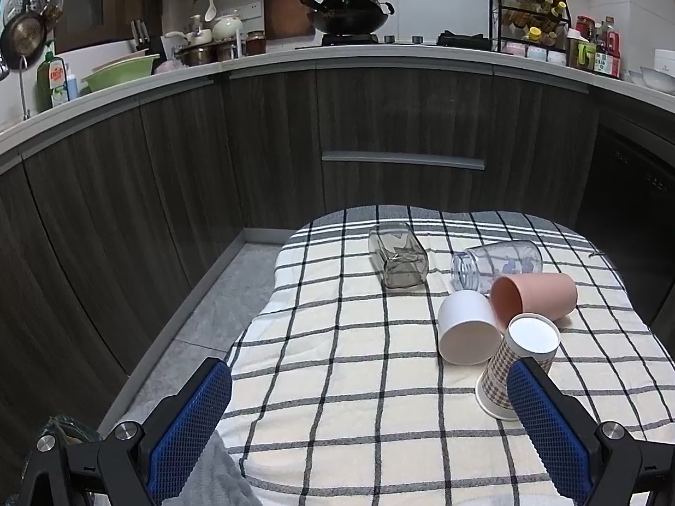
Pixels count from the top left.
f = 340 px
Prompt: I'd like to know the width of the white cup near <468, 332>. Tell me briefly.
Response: The width across the white cup near <468, 332> works out to 0.060 m.

